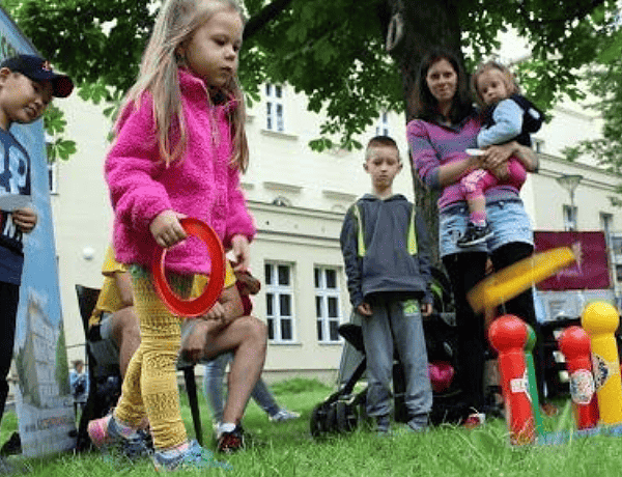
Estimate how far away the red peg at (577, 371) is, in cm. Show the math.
Endpoints: (572, 326), (584, 429)
True span ≈ 35.1 cm
Span in the image = √((584 - 572)² + (429 - 326)²) = 104 px
Focal length ≈ 1000 px
Depth = focal length × true span / span in the image = 1000 × 35.1 / 104 = 337.5 cm
